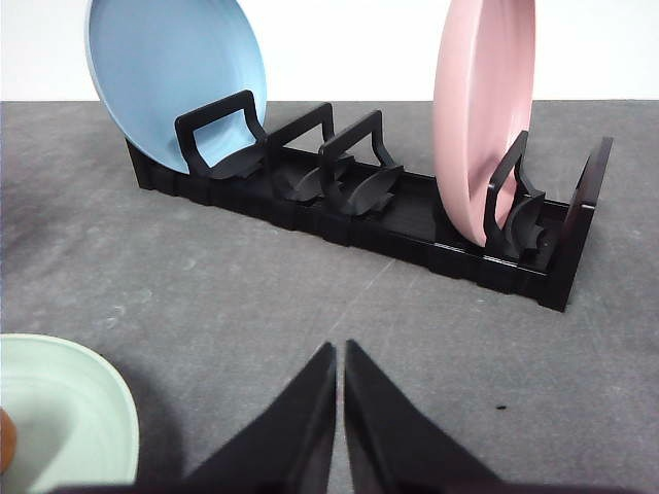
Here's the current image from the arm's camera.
Prompt: Please report the distance between the lens and the potato at pixel x=5, y=436. (in mm) Answer in JSON.
Response: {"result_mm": 208}

Prompt: Please report the distance between the lens and the spot at x=466, y=205. (in mm) Answer in JSON.
Response: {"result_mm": 278}

Prompt: Please report the distance between the lens and the spot at x=475, y=473. (in mm) Answer in JSON.
Response: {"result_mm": 69}

Prompt: Please report the distance between the lens and the spot at x=496, y=374. (in mm) Answer in JSON.
Response: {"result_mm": 264}

Prompt: Please report the distance between the lens and the spot at x=35, y=363. (in mm) Answer in JSON.
Response: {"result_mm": 256}

Prompt: Please report the distance between the lens and the spot at x=462, y=203. (in mm) Answer in JSON.
Response: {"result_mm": 278}

Prompt: Estimate the camera's range to the spot at x=399, y=327. (in mm) Answer in JSON.
Response: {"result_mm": 297}

Prompt: Along the viewing direction, how far away is the spot at x=363, y=337? (in mm) Answer in JSON.
Response: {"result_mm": 291}

